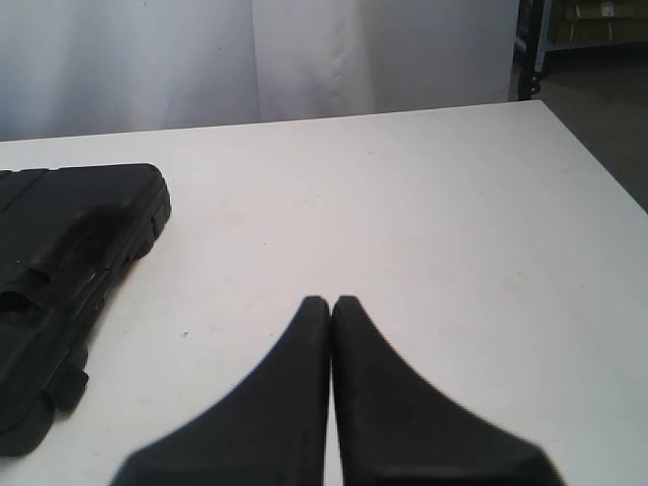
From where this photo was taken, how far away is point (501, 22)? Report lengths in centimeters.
76.3 cm.
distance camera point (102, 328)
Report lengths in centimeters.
I'd estimate 38.3 cm.
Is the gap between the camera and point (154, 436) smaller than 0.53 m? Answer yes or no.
yes
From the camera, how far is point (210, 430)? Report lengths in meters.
It's about 0.062 m away.
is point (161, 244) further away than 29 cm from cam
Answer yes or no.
yes
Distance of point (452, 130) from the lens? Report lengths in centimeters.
It's roughly 61.6 cm from the lens.
